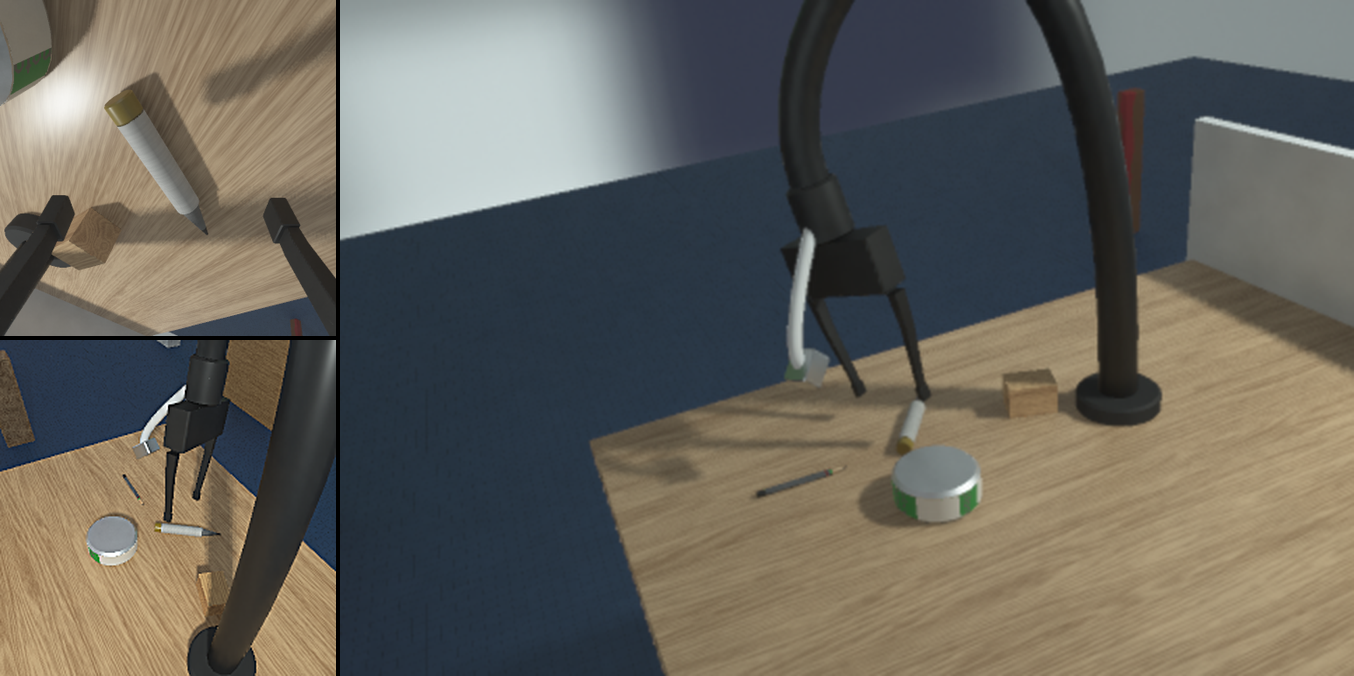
Q: Figure out whether the block at [88, 241] or the spot at [79, 83] is nearer the camera.
A: Should be the spot at [79, 83].
Q: Figure out whether the marker at [154, 154] or the spot at [75, 243] is nearer the camera.
A: Should be the marker at [154, 154].
Q: Figure out whether the spot at [173, 22] or the spot at [75, 121] is nearer the camera.
A: Should be the spot at [173, 22].
Q: Figure out whether the spot at [203, 260] or the spot at [318, 146] is nearer the camera.
A: Should be the spot at [318, 146].
Q: depth of the spot at [237, 74]
Roughly is fine.
A: Approximately 0.10 m.
Q: Say how far the block at [88, 241] is from the spot at [173, 22]. Roughly is fine.
A: About 0.18 m apart.
Q: How far is the marker at [154, 154] from the spot at [203, 260]? Roughly is fine.
A: The distance is about 0.15 m.
